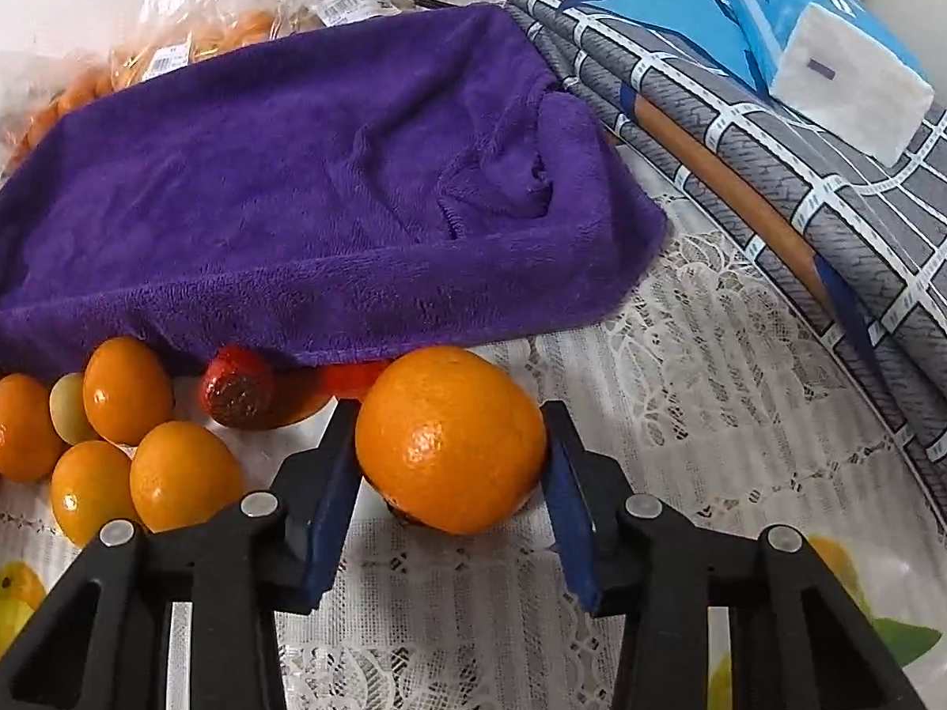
How far into the scene is the red fruit seen at (x=240, y=393), counting from the camera in inches?
Answer:
4.9 inches from the camera.
Which is the more faraway one, the big orange seen at (x=450, y=440) or the tissue pack seen at (x=830, y=61)?
Answer:
The farther one is the tissue pack.
What's the actual width across the big orange seen at (x=450, y=440) in inches?
Answer:
Close to 1.6 inches.
